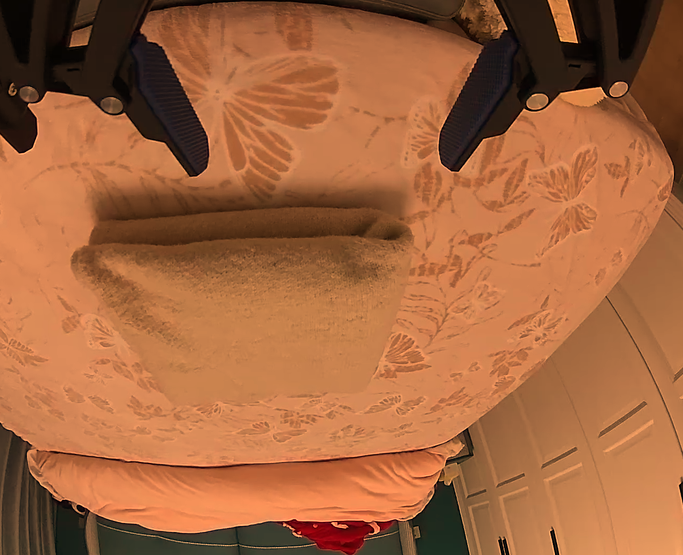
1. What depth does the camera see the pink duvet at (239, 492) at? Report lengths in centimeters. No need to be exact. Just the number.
84
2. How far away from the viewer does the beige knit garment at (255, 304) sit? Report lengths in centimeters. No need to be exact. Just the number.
21
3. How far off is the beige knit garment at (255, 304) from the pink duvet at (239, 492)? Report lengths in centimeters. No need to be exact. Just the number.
95
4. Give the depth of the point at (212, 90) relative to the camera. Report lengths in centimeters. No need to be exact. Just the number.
17
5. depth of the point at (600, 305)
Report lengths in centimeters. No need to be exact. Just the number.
95
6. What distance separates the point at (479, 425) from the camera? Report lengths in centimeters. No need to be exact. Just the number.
172
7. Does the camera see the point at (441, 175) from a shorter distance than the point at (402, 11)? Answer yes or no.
no
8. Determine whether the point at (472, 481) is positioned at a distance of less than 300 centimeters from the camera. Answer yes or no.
yes
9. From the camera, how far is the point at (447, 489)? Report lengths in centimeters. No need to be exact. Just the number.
184
